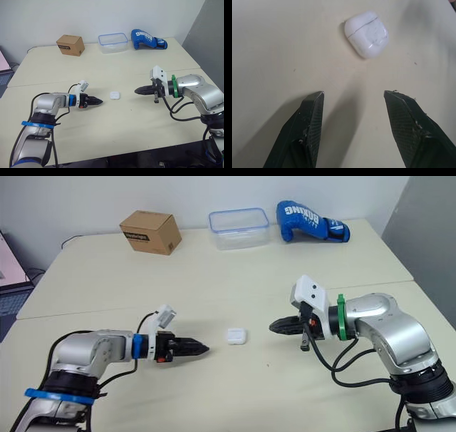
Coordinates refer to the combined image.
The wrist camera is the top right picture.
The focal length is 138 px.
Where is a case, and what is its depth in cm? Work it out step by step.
Location: (366, 33)
Edges: (354, 16), (380, 52)
Size in the image = √((380 - 354)² + (52 - 16)²) = 44 px
Actual size ≈ 4.3 cm
Depth = focal length · actual size / size in the image = 138 · 4.3 / 44 = 13.5 cm
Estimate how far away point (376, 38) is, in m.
0.13
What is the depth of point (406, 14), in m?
0.24
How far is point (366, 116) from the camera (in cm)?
12.0
